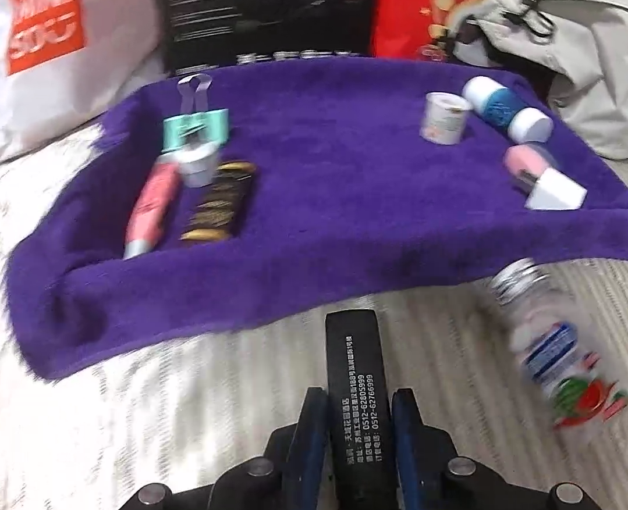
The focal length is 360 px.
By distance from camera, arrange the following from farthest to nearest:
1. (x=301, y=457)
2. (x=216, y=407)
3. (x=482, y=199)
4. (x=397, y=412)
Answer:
(x=482, y=199)
(x=216, y=407)
(x=397, y=412)
(x=301, y=457)

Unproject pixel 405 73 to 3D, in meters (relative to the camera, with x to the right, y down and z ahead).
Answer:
(0.073, -0.161, 0.276)

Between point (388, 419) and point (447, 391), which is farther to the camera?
point (447, 391)

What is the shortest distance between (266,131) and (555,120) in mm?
229

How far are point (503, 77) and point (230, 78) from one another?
24.3 centimetres

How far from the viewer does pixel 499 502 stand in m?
0.053

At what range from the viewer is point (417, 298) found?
0.156 metres

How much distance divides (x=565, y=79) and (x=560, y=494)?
352 mm

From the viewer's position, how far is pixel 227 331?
0.481 ft

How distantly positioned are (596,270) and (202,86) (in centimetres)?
28.7

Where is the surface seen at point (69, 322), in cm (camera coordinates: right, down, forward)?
(-10.4, 2.3, 12.3)

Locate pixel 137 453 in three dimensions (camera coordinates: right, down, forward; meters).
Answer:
(-0.072, 0.073, 0.112)

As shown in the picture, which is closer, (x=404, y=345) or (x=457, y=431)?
(x=457, y=431)

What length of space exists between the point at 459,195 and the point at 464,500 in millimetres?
175

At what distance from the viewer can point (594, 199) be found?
0.191m

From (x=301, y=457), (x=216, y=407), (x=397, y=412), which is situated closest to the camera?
(x=301, y=457)

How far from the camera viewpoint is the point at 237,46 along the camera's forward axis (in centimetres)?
31.4

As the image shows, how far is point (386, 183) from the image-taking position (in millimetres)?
204

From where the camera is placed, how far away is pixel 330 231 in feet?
0.435

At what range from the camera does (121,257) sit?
15.9cm

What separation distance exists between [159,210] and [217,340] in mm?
81

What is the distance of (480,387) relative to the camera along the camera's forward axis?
12.6cm

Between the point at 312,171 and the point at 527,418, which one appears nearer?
the point at 527,418
